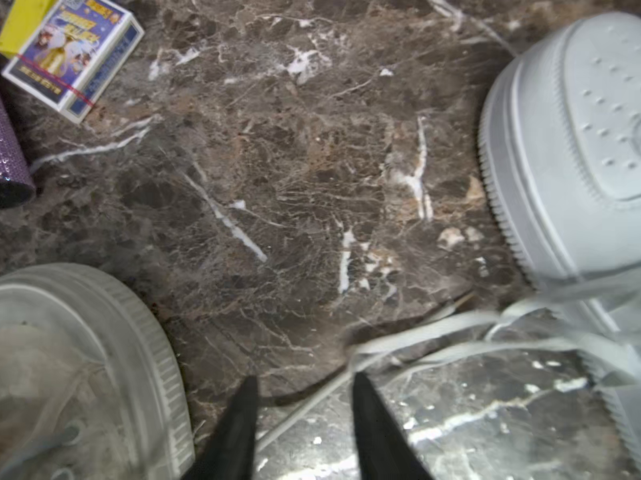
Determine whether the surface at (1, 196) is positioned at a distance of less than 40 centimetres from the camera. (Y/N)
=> Y
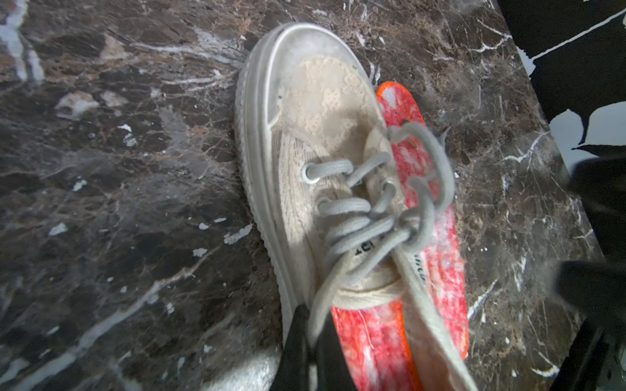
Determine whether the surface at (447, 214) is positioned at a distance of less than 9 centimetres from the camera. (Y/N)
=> N
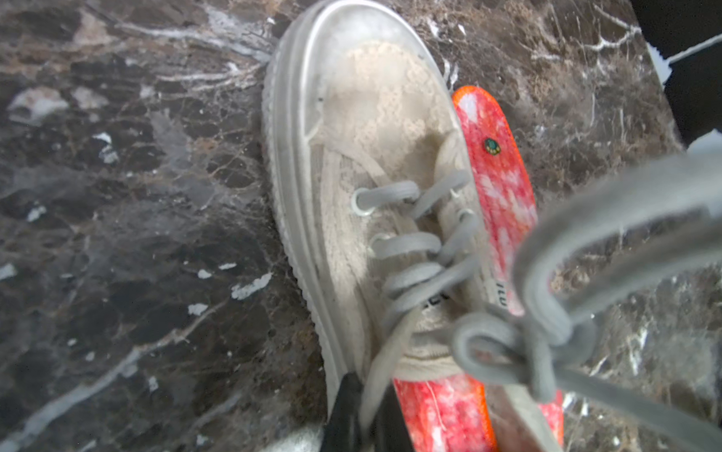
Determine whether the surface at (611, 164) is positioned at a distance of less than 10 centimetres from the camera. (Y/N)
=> N
